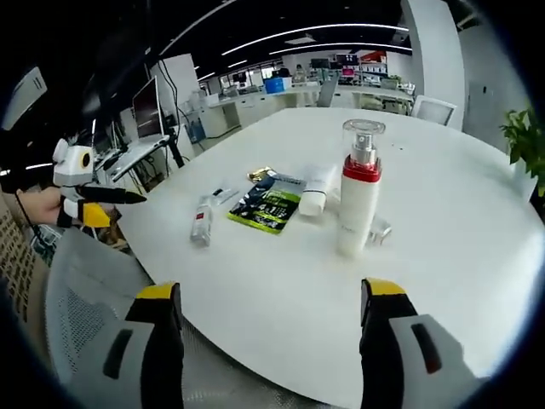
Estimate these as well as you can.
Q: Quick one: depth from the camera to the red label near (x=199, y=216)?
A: 30.4 centimeters
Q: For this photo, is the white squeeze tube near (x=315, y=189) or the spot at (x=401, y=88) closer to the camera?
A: the white squeeze tube near (x=315, y=189)
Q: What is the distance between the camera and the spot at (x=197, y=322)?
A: 17.9 centimeters
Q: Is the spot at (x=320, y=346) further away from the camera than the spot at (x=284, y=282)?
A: no
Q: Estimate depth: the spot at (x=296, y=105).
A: 278.6 centimeters
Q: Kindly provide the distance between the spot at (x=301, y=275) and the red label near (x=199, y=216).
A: 20.2 centimeters
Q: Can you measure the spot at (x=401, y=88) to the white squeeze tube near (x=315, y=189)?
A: 469.2 centimeters
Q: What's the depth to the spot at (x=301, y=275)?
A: 21.2 centimeters
